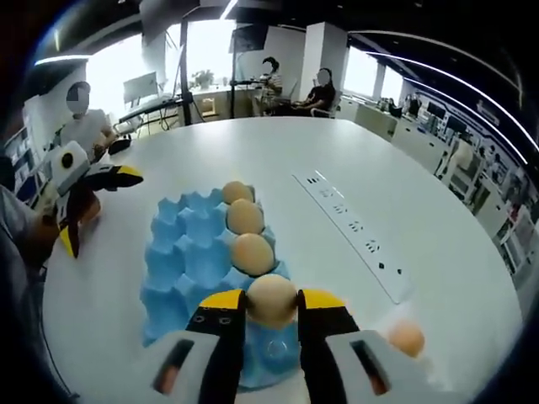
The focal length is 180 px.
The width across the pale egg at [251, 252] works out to 0.04 meters.
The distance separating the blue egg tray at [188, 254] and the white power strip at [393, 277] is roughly 0.26 meters.
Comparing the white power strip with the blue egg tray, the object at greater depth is the white power strip.
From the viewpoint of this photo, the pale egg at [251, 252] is 0.16 meters away.
